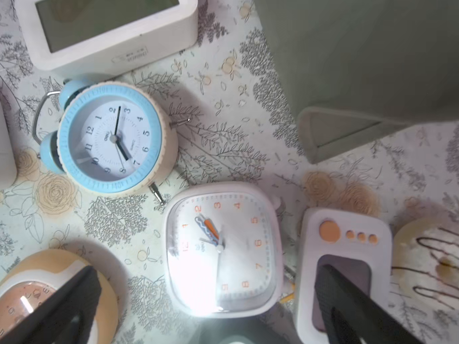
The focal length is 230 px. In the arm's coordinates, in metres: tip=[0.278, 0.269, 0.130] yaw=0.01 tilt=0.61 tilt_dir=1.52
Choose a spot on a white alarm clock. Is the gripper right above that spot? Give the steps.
White alarm clock: at (220, 233)
Going straight down, the gripper lands at: (205, 238)
Gap right in the picture ≈ 0.013 m
Gap up in the picture ≈ 0.004 m
Picture right, in the arm's axes = (cos(yaw), sin(yaw)) = (cos(0.01), sin(0.01)) = (1.000, 0.010)
Picture up, in the arm's axes = (-sin(yaw), cos(yaw)) = (-0.010, 1.000)
Move = gap right * picture right + gap up * picture up = 0.013 * (1.000, 0.010) + 0.004 * (-0.010, 1.000) = (0.013, 0.004) m
New position = tip + move = (0.278, 0.269) + (0.013, 0.004) = (0.291, 0.273) m
Distance to move = sqrt(0.013^2 + 0.004^2) = 0.014 m
Lined up (within 0.02 m)? 0.014 < 0.02, so yes
